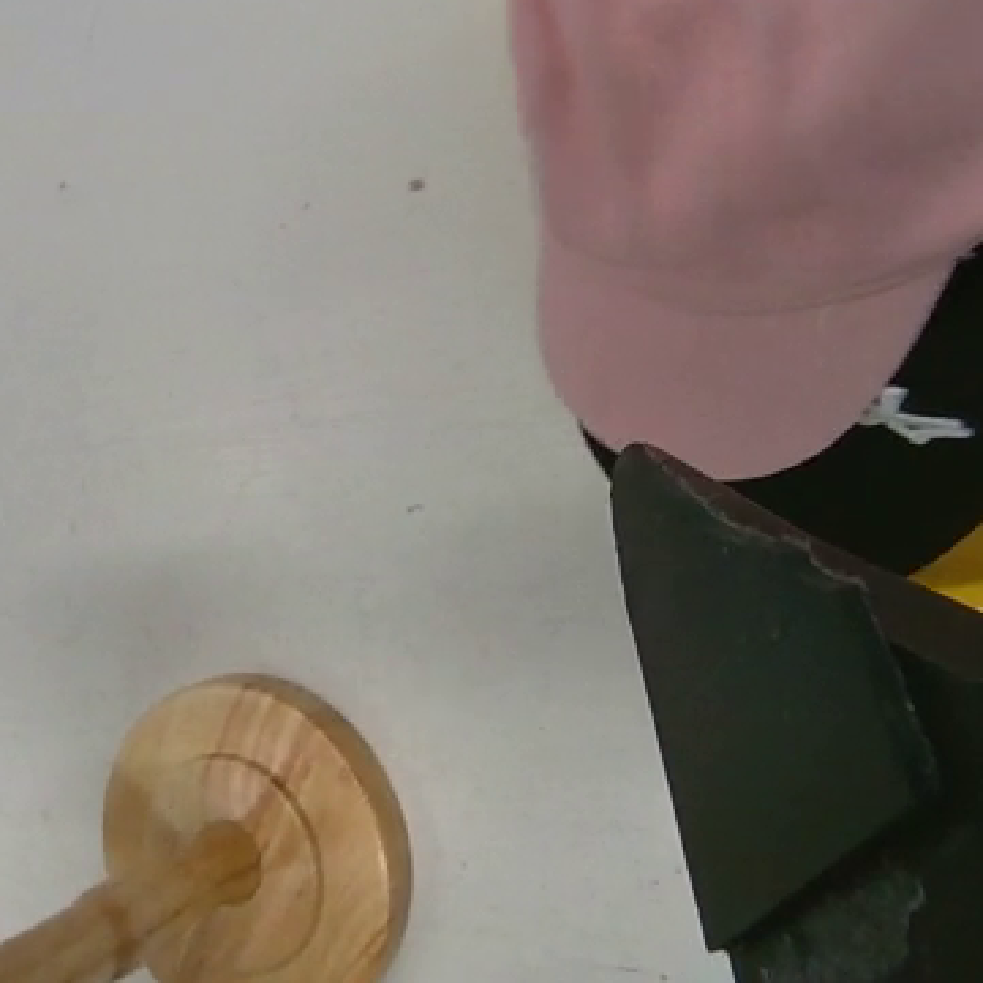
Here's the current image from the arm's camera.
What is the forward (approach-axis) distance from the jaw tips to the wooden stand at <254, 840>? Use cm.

4.3

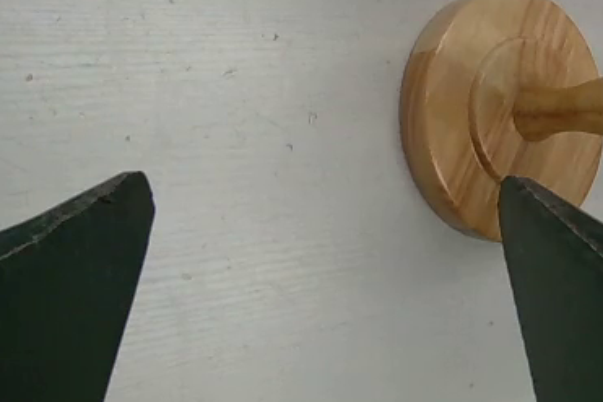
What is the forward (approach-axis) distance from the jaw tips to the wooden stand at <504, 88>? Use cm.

16.3

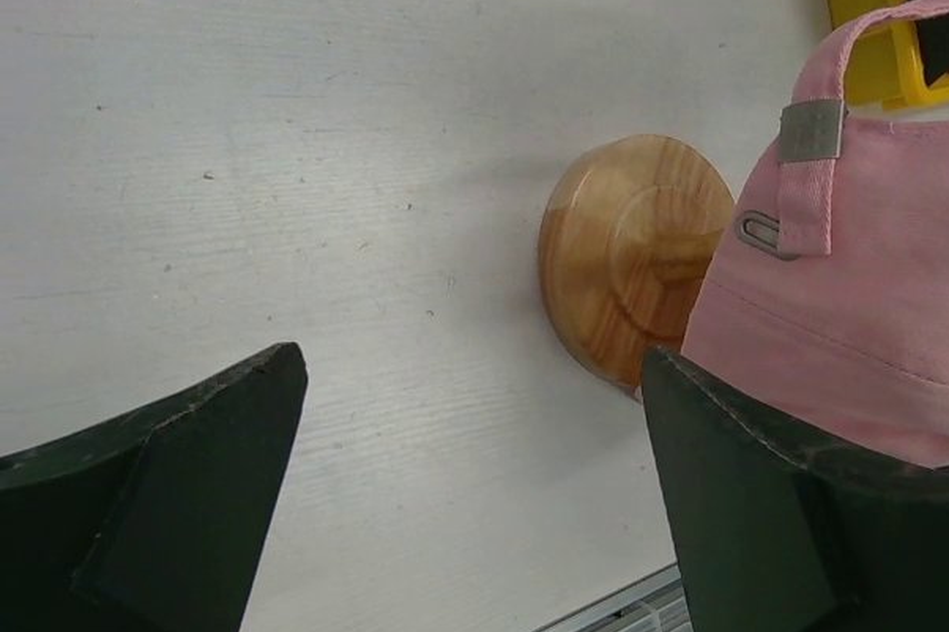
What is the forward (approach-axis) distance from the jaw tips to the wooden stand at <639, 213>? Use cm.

17.9

